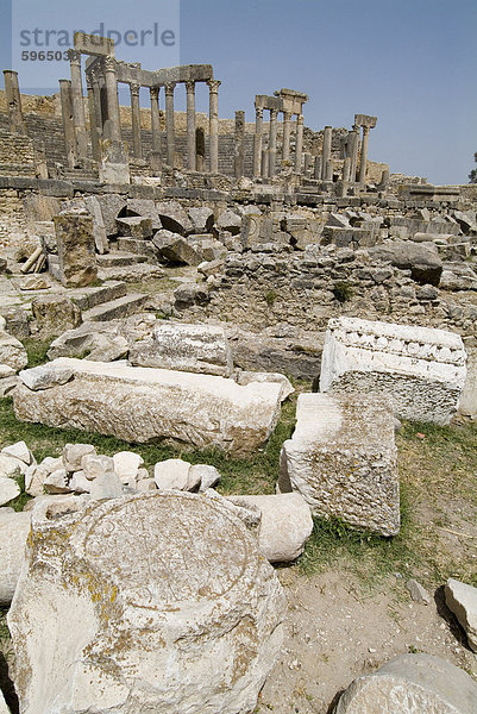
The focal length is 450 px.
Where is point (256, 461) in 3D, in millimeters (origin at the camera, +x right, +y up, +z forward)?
(144, -841, 3617)

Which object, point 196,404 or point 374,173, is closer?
point 196,404

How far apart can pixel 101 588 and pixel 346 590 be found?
147cm

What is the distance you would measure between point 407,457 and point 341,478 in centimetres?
113

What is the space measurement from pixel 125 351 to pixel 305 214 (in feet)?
39.3

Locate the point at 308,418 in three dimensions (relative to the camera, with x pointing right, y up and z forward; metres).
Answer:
(0.53, -0.46, 3.37)

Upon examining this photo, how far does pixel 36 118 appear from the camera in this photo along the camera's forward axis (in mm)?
26469

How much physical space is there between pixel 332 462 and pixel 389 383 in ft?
4.89

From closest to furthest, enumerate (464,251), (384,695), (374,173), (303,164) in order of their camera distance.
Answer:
(384,695)
(464,251)
(303,164)
(374,173)

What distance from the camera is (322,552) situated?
2.79m

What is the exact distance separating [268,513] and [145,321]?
351 cm

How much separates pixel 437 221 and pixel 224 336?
44.2ft

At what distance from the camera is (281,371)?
513 centimetres

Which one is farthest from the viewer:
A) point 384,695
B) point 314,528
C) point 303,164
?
point 303,164

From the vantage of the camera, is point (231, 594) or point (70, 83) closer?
point (231, 594)

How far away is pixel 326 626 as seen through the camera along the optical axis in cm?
237

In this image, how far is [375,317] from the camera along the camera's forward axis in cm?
629

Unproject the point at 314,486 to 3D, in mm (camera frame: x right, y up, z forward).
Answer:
(494, -838, 2906)

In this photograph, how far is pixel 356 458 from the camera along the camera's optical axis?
2.81 meters

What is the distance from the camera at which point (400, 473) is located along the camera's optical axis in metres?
3.52

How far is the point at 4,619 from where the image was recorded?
2.34 meters

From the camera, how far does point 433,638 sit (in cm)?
232

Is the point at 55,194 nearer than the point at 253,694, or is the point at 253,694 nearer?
the point at 253,694
